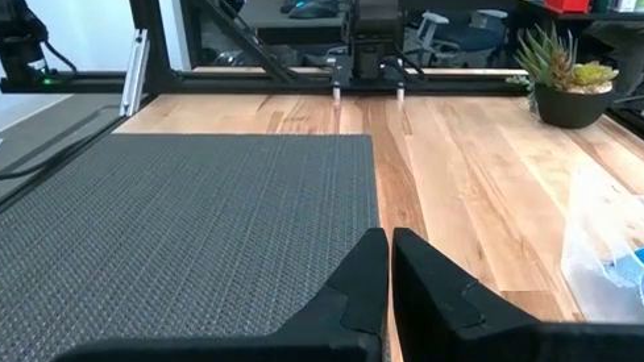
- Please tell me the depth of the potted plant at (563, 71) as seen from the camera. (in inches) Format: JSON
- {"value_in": 22.1}
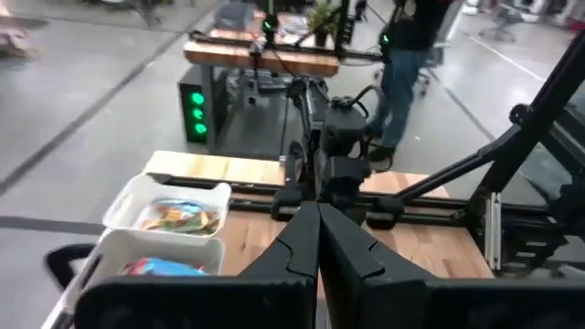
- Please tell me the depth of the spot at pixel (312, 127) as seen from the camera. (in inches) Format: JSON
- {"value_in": 21.2}
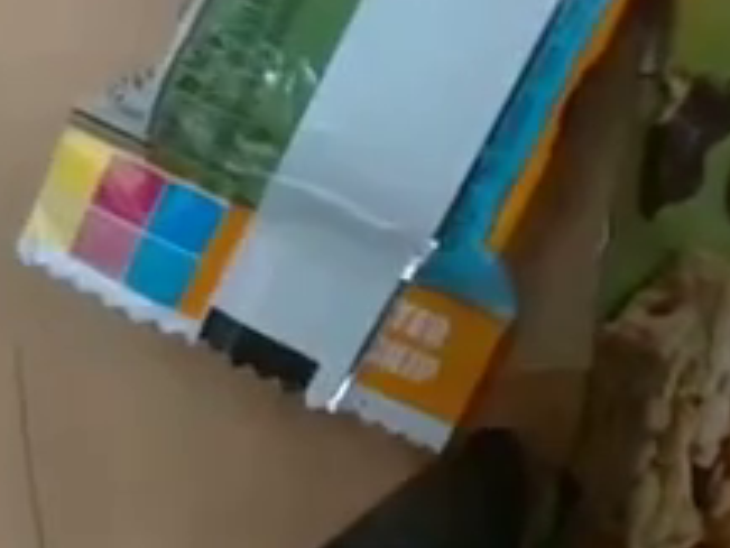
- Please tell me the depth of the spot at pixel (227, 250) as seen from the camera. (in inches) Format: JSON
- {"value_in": 4.0}
